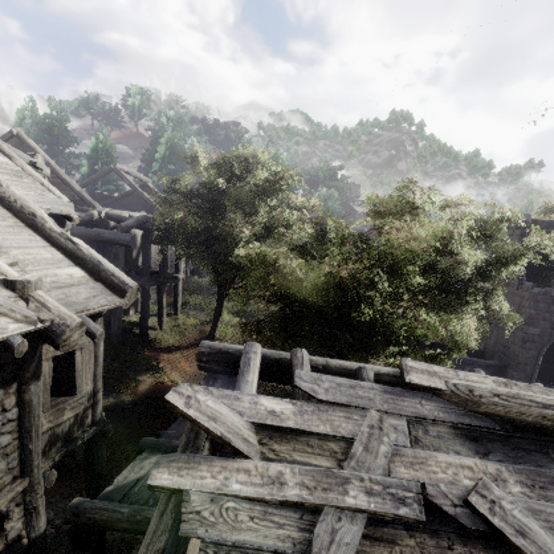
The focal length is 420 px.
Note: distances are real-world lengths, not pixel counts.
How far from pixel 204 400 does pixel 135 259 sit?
21579 millimetres

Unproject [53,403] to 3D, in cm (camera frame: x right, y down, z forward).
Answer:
(-413, 236, 754)

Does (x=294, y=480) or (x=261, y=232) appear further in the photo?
(x=261, y=232)

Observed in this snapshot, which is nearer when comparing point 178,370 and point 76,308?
point 76,308

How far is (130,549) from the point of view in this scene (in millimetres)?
9906

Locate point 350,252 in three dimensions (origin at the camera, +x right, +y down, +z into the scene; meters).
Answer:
(2.15, -0.64, 12.63)

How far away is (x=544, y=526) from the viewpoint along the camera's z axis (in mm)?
3782

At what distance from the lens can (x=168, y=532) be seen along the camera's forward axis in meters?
3.98

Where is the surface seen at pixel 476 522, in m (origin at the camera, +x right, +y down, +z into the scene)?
(1.84, 2.27, 3.68)

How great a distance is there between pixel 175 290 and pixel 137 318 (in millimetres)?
2870

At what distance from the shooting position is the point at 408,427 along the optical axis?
4.53 meters

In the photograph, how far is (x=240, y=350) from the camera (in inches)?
223

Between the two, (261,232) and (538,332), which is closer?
(261,232)

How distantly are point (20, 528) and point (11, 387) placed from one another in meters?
2.39

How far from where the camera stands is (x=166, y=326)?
78.2 ft

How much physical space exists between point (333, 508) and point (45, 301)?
5138 mm

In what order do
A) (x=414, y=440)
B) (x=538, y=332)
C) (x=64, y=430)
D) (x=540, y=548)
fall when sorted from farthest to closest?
(x=538, y=332) > (x=64, y=430) > (x=414, y=440) > (x=540, y=548)

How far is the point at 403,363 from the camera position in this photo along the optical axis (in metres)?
5.09

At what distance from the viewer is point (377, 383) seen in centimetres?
511

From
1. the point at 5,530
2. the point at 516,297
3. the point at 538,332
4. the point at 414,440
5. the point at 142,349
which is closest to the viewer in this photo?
the point at 414,440

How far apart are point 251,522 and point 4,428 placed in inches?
186

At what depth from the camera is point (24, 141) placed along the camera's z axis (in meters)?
21.2

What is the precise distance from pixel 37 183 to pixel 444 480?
11266 mm
